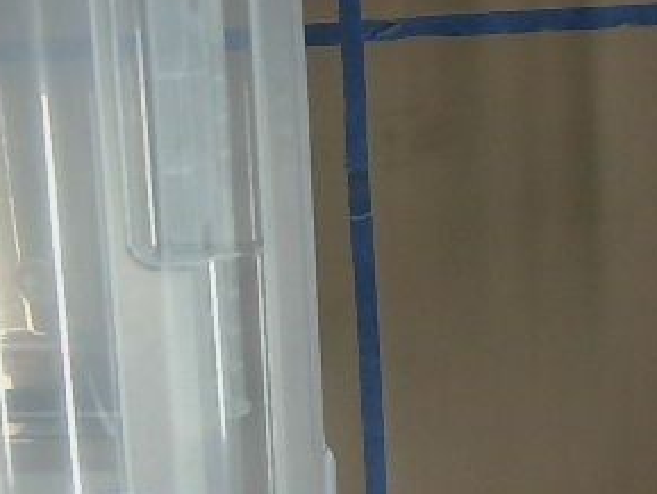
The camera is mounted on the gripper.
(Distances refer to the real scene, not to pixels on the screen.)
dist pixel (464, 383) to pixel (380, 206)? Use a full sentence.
Pixel (380, 206) lies at a distance from pixel (464, 383) of about 3.7in.
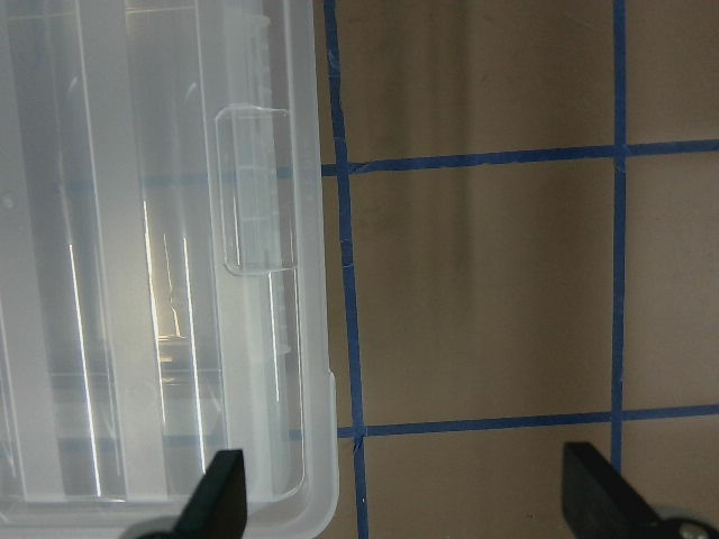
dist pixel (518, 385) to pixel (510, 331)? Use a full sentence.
Pixel (510, 331) lies at a distance from pixel (518, 385) of about 2.0in.
